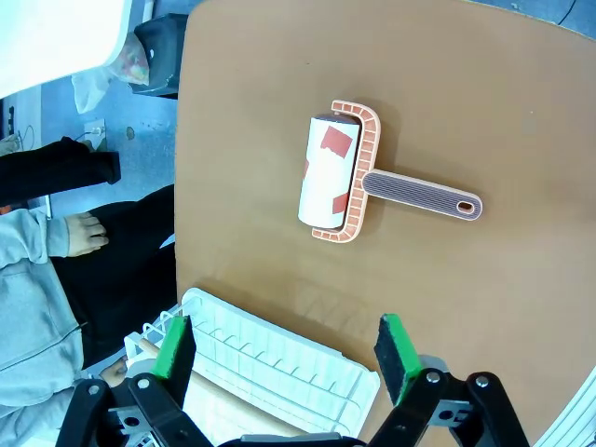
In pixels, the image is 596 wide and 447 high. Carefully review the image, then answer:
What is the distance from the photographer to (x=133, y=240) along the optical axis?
2.665 ft

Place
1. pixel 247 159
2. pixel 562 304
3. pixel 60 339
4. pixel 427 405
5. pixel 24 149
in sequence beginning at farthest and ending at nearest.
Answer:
1. pixel 24 149
2. pixel 60 339
3. pixel 247 159
4. pixel 562 304
5. pixel 427 405

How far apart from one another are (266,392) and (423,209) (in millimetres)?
321

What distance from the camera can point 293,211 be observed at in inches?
14.82

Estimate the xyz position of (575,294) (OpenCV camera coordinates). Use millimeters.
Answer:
(275, 63, 250)

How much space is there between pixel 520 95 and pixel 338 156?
17.7cm

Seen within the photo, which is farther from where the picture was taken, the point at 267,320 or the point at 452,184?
the point at 267,320

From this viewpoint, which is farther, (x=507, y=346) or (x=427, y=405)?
(x=507, y=346)

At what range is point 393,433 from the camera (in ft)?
0.253

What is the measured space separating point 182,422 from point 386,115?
0.294 m

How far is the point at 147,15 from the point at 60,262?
4.631ft

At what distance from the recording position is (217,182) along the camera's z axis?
0.418 m

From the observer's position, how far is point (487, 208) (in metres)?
0.277

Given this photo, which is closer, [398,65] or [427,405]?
[427,405]

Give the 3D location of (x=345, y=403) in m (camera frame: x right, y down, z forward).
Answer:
(0.059, 0.211, 0.374)

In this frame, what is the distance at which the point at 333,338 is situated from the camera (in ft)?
1.322

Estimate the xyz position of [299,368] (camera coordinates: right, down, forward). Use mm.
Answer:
(2, 176, 410)

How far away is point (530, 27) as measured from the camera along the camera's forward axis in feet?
0.673

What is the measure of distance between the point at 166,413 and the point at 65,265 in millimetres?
749

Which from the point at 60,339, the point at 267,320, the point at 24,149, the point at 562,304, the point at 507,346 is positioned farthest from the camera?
the point at 24,149

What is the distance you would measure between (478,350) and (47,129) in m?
3.423

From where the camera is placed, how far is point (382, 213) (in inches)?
12.91

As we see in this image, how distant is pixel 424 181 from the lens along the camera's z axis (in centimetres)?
28.6
